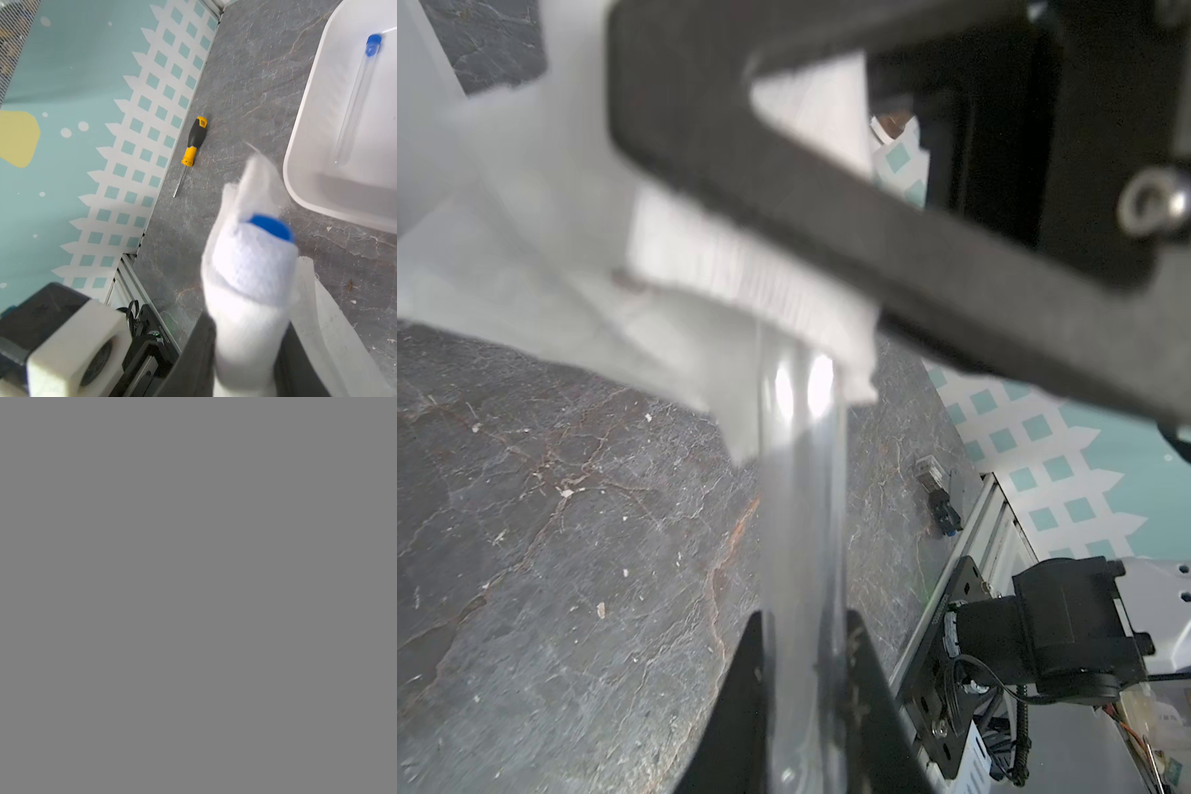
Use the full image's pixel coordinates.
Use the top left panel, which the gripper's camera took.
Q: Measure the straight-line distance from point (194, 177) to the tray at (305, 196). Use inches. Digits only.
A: 12.4
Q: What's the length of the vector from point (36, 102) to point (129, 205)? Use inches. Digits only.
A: 11.4
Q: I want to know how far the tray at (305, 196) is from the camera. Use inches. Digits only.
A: 8.6
